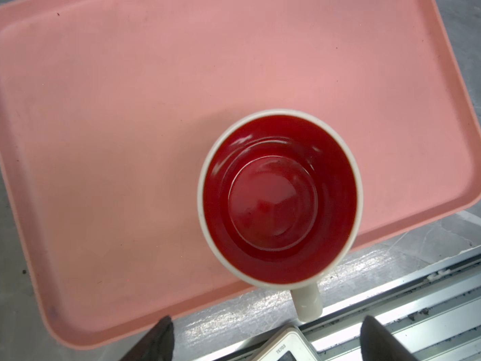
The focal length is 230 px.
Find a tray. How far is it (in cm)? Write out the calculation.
Position in the image: (116, 84)
Opposite edges: (7, 189), (448, 42)
Size in pixels = √((448 − 7)² + (189 − 42)²) = 465 px
Actual size ≈ 38.2 cm
Distance = focal length × actual size ÷ size in pixels = 230 × 38.2 ÷ 465 = 18.9 cm
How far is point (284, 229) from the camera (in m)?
0.19
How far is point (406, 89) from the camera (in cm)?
20.4
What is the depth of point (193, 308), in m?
0.18
